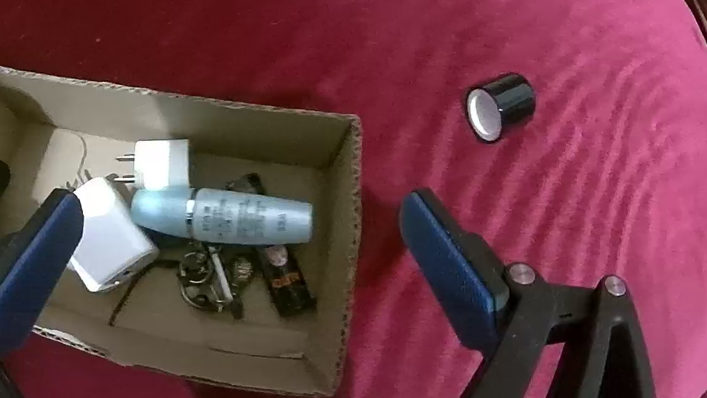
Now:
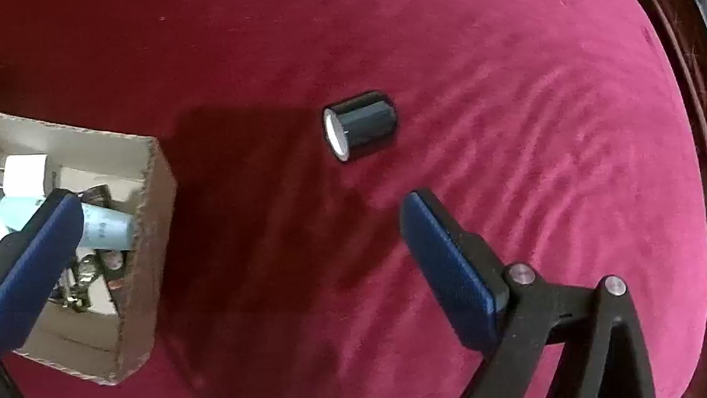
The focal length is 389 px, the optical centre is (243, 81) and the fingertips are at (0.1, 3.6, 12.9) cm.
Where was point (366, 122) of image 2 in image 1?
[517, 102]
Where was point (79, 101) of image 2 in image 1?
[208, 77]
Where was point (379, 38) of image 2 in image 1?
[495, 23]
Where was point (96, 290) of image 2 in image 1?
[252, 291]
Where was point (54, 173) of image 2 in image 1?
[191, 161]
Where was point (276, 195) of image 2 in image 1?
[426, 176]
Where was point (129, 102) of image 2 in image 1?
[267, 79]
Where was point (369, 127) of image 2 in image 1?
[518, 107]
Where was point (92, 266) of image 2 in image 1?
[249, 264]
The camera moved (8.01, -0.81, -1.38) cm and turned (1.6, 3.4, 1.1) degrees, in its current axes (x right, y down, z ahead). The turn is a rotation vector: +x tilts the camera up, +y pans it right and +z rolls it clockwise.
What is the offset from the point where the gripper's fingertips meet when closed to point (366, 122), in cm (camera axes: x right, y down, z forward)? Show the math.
Match in image 1: (517, 102)
Lens distortion: too large to triangulate
Depth by eye ≈ 21.7 cm
Right of the camera ≈ 7.2 cm
Down from the camera ≈ 2.4 cm
From the fingertips = (right, down, depth) - fingertips = (7.2, 2.4, 21.7) - (0.1, 3.6, 12.9) = (7.1, -1.2, 8.8) cm
Would the fingertips close on that exact spot? no
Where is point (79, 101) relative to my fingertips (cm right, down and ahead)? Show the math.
Match in image 1: (208, 77)
Lens distortion: too large to triangulate
Depth by eye ≈ 26.4 cm
Right of the camera ≈ -11.9 cm
Down from the camera ≈ 1.5 cm
From the fingertips = (right, down, depth) - fingertips = (-11.9, 1.5, 26.4) - (0.1, 3.6, 12.9) = (-12.0, -2.1, 13.5) cm
Would the fingertips close on that exact spot? no
